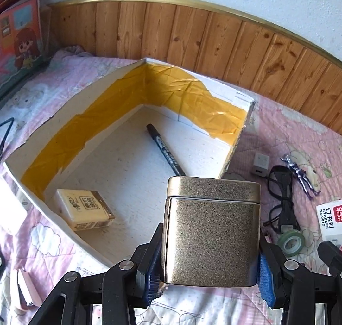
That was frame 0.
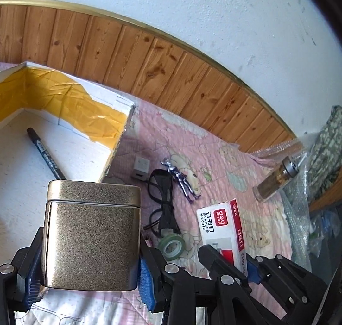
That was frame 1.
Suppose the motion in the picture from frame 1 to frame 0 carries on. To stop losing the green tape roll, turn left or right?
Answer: Right.
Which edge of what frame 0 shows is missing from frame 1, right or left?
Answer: Left.
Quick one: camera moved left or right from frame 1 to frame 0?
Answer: Left.
